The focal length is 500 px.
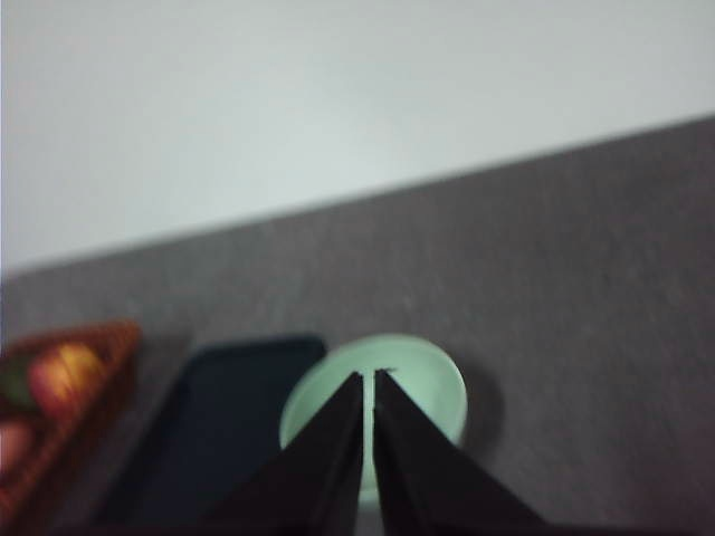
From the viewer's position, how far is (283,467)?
3.17 inches

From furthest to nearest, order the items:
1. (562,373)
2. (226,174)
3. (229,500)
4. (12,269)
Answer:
(12,269) > (226,174) > (562,373) > (229,500)

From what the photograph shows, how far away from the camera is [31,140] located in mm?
821

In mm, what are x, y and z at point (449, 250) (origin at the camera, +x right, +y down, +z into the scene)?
(96, -19, 585)

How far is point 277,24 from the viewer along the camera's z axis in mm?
665

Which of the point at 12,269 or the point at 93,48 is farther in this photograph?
the point at 12,269

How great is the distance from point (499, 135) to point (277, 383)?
456 mm

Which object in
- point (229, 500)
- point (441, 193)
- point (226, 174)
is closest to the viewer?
point (229, 500)

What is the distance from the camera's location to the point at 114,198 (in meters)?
0.863

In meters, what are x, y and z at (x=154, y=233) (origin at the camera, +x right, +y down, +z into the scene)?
(-0.375, -0.058, 0.896)

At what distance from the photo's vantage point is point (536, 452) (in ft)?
1.166

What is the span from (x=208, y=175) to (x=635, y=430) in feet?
2.259

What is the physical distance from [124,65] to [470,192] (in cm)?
52.5

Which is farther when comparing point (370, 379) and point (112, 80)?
point (112, 80)

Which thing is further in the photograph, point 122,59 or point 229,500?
point 122,59

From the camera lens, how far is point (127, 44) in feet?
2.330

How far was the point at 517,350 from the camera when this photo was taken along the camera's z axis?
0.435 m

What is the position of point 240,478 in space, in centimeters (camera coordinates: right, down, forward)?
(-10.2, 17.1, 41.0)

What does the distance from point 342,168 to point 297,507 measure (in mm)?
723

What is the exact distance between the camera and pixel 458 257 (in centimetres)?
57.0

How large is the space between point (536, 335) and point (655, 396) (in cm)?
10.4

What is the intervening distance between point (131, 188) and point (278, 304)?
0.414m

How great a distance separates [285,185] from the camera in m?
0.802
